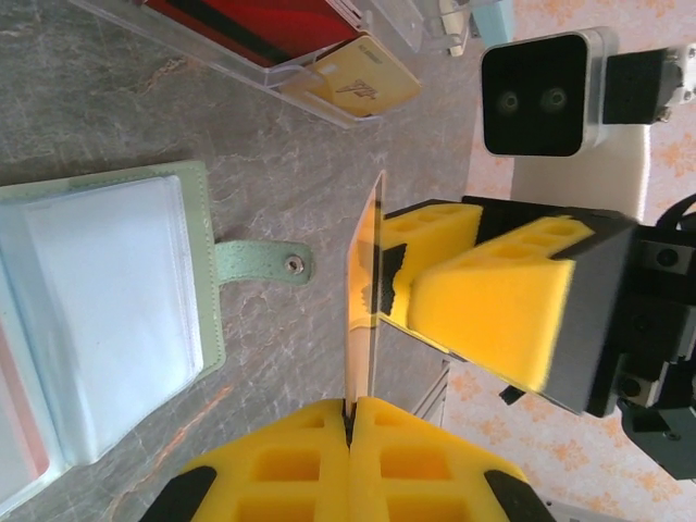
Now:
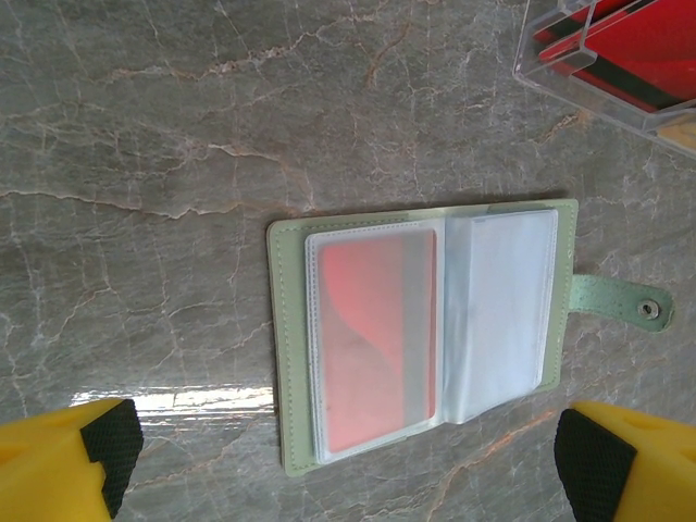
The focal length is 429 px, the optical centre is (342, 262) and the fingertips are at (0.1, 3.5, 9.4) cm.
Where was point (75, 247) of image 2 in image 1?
out of view
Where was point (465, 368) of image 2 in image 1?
[80, 396]
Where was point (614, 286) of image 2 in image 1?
[261, 248]
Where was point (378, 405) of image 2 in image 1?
out of view
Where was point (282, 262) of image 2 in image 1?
out of view
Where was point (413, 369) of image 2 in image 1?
out of view
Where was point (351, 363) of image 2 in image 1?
out of view
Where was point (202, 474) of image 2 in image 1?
out of view
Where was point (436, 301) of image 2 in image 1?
[3, 324]
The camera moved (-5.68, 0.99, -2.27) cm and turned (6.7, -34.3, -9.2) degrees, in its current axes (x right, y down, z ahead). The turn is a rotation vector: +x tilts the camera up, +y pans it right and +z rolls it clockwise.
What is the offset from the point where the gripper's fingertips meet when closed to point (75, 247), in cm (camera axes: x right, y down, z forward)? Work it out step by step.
In image 1: out of view, so can't triangulate
Depth by eye ~ 12.8 cm
Right of the camera = (x - centre x) * depth / focal length = (75 - 342) * 12.8 / 429 = -8.0 cm
Down from the camera = (y - centre y) * depth / focal length = (247 - 262) * 12.8 / 429 = -0.4 cm
Offset = (right, down, depth) - fingertips = (-8.0, -0.4, 12.8) - (0.1, 3.5, 9.4) = (-8.1, -3.9, 3.4) cm
If I closed now, would that point be between the fingertips? no
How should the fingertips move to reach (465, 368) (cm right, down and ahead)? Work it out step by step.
In image 1: (80, 396)
Lens distortion: small
Corrected for the turn = (80, 396) rotated by (-6.7, 34.3, 9.2) degrees = (340, 408)
Disparity in x = 340 - 465 = -125 px
Pixels from centre = 340 - 342 = -2 px
Depth = (focal length * move right - pixels from centre * move ahead) / disparity = (429 * (-5.68) - (-2) * (-2.27)) / (-125) = (-2436.72 - 4.54) / (-125) = -2441.26 / (-125) = 19.5 cm
Right of the camera = (x - centre x) * depth / focal length = (465 - 342) * 19.5 / 429 = 5.6 cm
Down from the camera = (y - centre y) * depth / focal length = (368 - 262) * 19.5 / 429 = 4.8 cm
Offset = (right, down, depth) - fingertips = (5.6, 4.8, 19.5) - (0.1, 3.5, 9.4) = (5.5, 1.3, 10.1) cm
If I closed now, would that point be between the fingertips? no
